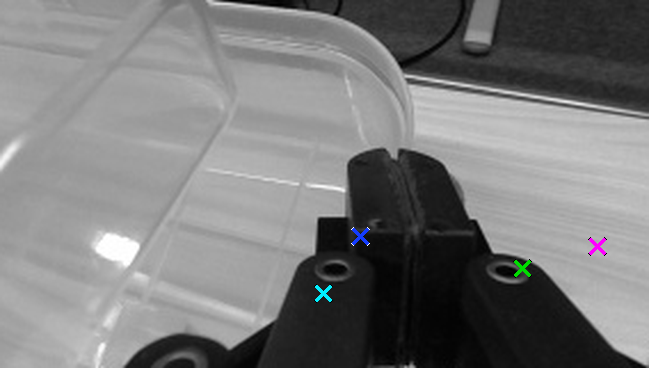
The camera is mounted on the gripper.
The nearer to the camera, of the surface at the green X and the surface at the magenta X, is the surface at the green X.
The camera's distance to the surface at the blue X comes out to 7.7 centimeters.
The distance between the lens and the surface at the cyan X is 6.6 centimeters.
